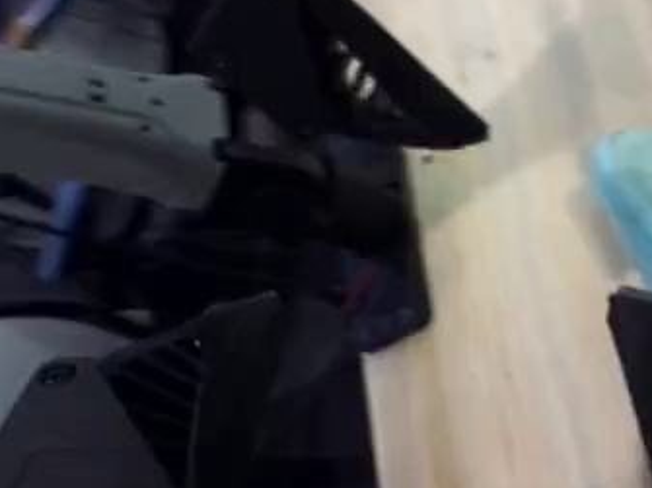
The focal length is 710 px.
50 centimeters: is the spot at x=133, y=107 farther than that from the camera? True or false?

False

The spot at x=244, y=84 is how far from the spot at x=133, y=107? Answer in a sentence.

The distance of the spot at x=133, y=107 from the spot at x=244, y=84 is about 16.4 centimeters.

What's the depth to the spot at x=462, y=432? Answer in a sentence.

The camera's distance to the spot at x=462, y=432 comes out to 43.0 centimeters.

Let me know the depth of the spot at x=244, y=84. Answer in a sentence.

The range from the camera to the spot at x=244, y=84 is 24.7 centimeters.

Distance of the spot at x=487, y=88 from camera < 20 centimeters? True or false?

False

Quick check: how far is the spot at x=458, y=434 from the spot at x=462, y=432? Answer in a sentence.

The vector from the spot at x=458, y=434 to the spot at x=462, y=432 has a length of 0.4 centimeters.

